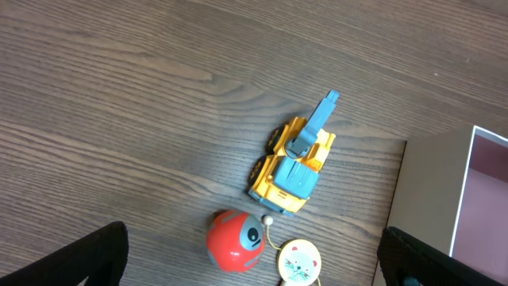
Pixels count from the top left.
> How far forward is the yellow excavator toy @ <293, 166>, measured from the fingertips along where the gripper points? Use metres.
0.133 m
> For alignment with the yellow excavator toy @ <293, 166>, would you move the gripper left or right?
right
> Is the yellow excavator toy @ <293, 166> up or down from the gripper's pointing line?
down
